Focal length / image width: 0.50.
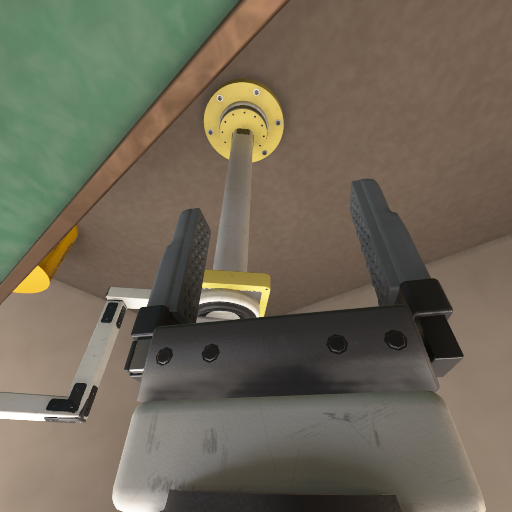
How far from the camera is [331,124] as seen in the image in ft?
4.09

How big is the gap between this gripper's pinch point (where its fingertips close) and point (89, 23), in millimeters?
385

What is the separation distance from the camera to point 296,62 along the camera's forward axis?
1.06m

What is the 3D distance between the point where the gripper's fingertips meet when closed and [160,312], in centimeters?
7.0

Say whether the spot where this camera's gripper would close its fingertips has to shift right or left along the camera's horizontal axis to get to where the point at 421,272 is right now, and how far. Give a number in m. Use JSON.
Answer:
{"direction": "right", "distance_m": 0.041}

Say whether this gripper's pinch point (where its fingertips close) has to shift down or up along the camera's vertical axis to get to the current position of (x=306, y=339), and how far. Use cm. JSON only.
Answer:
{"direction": "down", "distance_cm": 4.3}

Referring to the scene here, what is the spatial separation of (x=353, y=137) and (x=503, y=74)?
590 millimetres

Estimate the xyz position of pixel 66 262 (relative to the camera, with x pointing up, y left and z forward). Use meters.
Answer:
(-0.050, 1.469, 2.087)

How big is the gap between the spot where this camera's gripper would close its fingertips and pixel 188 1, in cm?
33.4

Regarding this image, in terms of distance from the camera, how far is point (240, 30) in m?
0.31

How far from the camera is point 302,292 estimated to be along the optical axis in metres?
2.37

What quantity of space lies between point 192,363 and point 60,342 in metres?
2.64

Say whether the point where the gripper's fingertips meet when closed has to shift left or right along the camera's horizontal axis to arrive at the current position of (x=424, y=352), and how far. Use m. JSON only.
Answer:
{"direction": "right", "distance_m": 0.028}

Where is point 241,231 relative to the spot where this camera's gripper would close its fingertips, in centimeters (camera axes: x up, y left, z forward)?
(4.7, 5.0, 63.6)

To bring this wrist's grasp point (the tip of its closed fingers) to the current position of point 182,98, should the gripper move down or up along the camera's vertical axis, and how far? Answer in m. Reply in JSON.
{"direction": "up", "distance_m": 0.191}

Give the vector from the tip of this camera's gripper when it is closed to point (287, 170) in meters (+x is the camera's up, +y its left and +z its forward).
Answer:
(0.433, -0.159, 1.307)

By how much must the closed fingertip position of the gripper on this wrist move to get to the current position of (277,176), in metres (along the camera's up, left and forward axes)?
(0.410, -0.108, 1.336)

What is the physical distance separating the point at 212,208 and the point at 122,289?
115.5 centimetres

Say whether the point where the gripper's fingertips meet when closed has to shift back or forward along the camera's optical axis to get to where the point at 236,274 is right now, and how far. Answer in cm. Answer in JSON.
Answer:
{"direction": "forward", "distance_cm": 33.9}

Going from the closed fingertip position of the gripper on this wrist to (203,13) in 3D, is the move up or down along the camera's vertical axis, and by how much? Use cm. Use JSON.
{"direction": "up", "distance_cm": 26.1}
